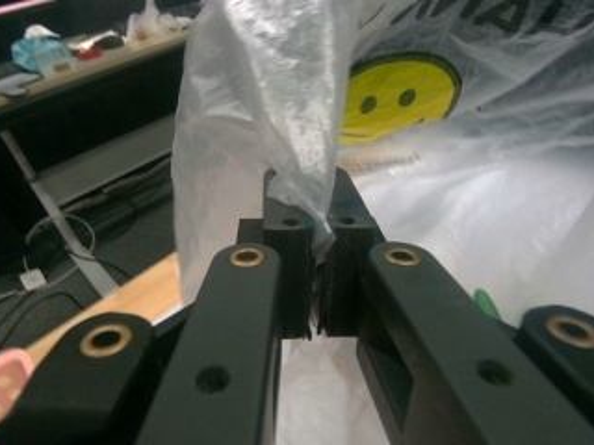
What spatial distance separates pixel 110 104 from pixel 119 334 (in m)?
1.706

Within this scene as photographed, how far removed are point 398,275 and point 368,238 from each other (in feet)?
0.053

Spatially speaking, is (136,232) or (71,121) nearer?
(71,121)

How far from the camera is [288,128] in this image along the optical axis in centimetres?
10.3

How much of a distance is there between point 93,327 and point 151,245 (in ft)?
5.415

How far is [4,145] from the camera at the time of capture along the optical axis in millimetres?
1278

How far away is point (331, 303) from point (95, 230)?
185.2 centimetres

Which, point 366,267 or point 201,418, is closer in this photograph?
point 201,418

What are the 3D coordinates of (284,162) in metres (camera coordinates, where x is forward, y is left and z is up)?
(0.102, 0.003, 0.015)

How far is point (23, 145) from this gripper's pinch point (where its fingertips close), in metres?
1.577

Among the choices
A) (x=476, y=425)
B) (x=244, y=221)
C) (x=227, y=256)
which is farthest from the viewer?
(x=244, y=221)

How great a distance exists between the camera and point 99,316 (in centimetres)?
6.4

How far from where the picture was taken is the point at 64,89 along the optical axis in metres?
0.909

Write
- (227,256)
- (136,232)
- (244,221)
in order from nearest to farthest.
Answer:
(227,256) < (244,221) < (136,232)

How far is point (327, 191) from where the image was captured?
0.098 meters

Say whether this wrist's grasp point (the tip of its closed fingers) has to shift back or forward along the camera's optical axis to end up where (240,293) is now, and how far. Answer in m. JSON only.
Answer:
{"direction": "back", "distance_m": 0.039}

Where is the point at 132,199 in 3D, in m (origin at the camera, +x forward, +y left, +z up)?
(1.903, 0.789, 0.112)

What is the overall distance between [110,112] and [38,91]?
0.650 m

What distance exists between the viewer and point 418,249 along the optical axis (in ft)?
0.273

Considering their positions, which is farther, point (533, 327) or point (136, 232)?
point (136, 232)

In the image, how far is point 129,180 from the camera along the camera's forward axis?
1998 mm

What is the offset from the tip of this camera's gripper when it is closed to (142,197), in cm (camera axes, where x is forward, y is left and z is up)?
(179.7, 74.5, 11.6)

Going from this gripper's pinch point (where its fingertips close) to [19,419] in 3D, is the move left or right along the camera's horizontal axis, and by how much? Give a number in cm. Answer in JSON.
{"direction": "left", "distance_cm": 3.4}

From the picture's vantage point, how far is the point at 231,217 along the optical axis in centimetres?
17.2

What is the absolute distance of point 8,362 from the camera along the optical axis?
0.266 metres

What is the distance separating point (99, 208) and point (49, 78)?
0.958 meters

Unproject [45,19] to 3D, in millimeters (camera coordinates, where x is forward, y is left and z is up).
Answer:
(1305, 841, 680)
